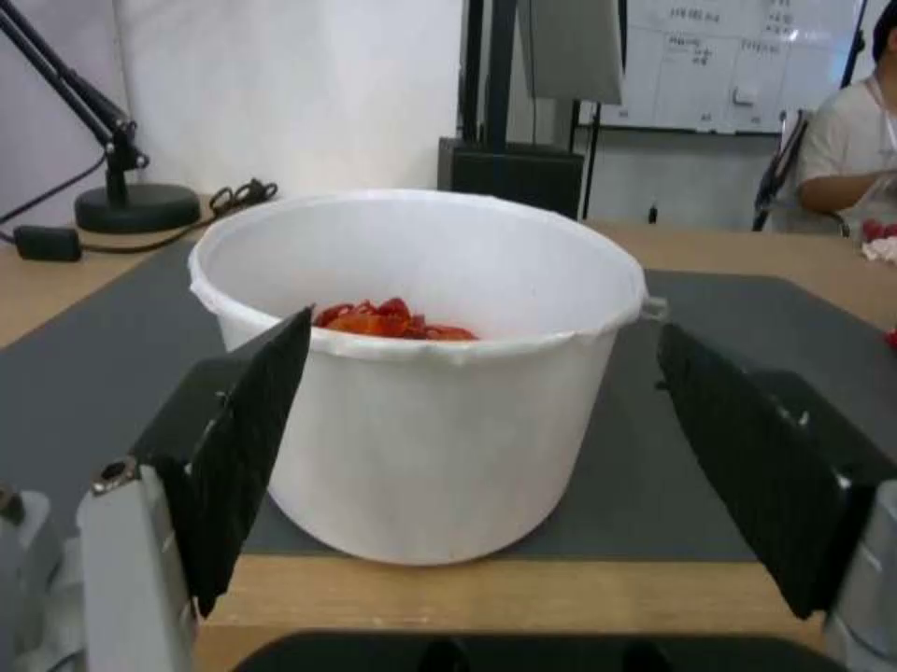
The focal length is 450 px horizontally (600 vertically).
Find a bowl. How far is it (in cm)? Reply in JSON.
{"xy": [421, 412], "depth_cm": 17.1}
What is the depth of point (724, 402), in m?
0.097
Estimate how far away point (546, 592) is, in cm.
20.7
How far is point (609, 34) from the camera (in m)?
1.559
